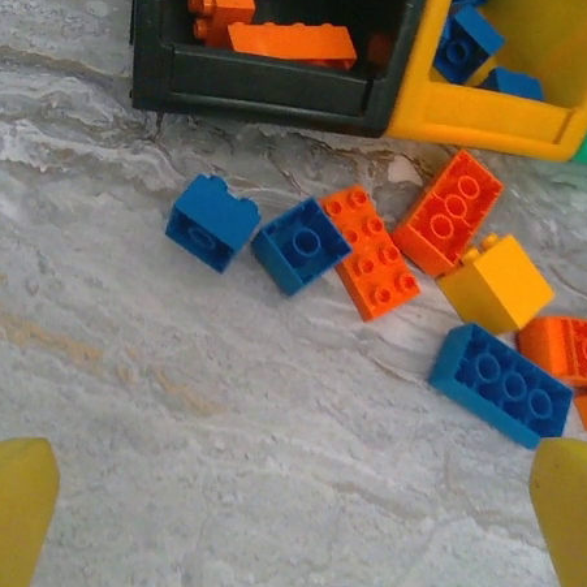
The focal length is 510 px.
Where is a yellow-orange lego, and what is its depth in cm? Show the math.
Position in the image: (497, 290)
Edge pixels: (469, 251), (523, 326)
Span in the image = sqrt((523 - 469)^2 + (326 - 251)^2) = 92 px
True span: about 4.3 cm
Distance from the camera = focal length * true span / span in the image = 510 * 4.3 / 92 = 23.8 cm
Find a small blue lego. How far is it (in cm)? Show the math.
Position in the image: (298, 245)
Edge pixels: (265, 270), (332, 222)
Span in the image = sqrt((332 - 265)^2 + (270 - 222)^2) = 82 px
True span: about 3.7 cm
Distance from the camera = focal length * true span / span in the image = 510 * 3.7 / 82 = 23.0 cm
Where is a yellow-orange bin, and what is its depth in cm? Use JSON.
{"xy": [559, 17], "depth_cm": 28.9}
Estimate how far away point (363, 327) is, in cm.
24.7
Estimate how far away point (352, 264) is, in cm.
24.4
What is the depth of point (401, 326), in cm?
25.4
